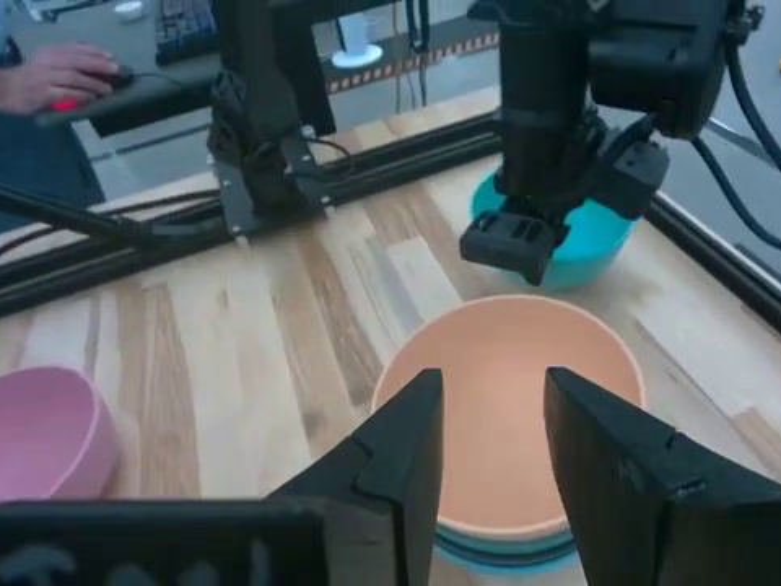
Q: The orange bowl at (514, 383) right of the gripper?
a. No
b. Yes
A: b
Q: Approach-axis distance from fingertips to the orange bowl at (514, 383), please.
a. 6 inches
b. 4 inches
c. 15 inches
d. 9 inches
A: d
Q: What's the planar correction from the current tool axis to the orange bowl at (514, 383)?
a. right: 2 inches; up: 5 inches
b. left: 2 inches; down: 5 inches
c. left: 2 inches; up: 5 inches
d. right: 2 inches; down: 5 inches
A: d
